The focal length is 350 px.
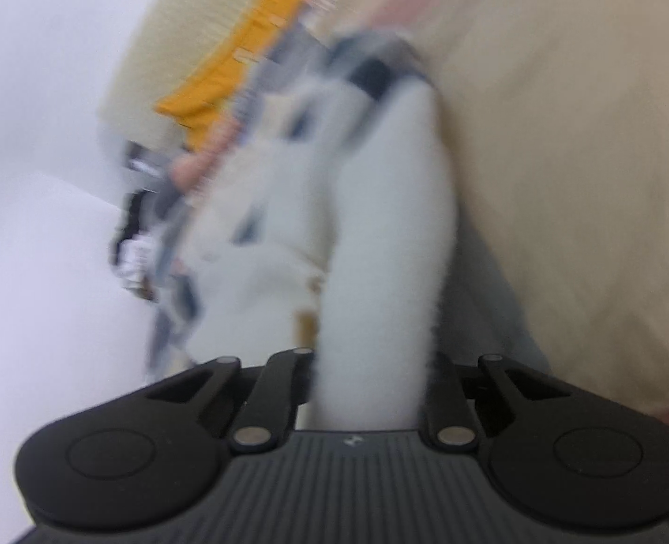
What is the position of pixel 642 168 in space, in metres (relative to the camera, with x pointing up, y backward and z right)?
(0.043, -0.099, 0.132)

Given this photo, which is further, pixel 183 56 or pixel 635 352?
pixel 183 56

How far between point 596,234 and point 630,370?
5.9 centimetres

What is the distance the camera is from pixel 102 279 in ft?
4.12

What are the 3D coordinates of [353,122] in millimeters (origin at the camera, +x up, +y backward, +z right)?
(106, -229, 13)

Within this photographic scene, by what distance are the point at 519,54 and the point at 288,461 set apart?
0.25 m

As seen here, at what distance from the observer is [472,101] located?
0.20 metres

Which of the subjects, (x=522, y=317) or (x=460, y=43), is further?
(x=460, y=43)

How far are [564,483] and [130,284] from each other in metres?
1.52

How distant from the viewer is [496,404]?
0.229 feet

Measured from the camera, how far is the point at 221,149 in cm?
77.9

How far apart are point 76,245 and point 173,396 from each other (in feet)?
5.30

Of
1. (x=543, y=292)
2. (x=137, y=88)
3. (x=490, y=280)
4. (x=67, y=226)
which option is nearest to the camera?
(x=543, y=292)

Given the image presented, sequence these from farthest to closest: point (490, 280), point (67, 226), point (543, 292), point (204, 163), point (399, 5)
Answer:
point (67, 226)
point (204, 163)
point (399, 5)
point (490, 280)
point (543, 292)

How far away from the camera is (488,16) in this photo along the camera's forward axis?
0.21 meters

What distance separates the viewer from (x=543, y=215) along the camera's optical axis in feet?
0.45

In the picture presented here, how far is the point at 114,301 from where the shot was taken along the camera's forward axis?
1.25 metres

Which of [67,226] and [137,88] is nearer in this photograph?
[137,88]

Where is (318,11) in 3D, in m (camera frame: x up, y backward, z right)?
(0.540, -0.573, -0.044)

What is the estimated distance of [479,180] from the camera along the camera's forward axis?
0.17 m

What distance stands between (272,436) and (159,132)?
143.4 cm

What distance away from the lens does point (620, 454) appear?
0.131 feet

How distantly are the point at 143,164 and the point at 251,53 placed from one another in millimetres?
779
